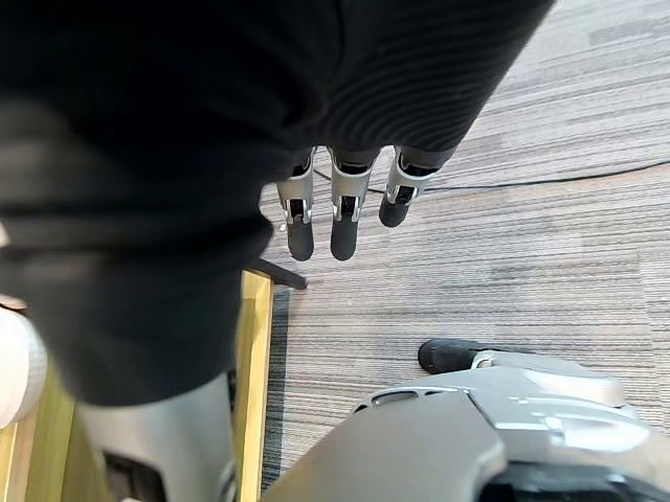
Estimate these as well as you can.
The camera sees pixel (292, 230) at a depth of 6.5 in.
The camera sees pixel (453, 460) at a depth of 2.4 in.
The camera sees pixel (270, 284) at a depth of 23.4 in.
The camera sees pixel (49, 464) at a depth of 10.8 in.
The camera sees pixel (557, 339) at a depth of 18.3 in.
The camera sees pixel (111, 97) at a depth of 1.5 in.
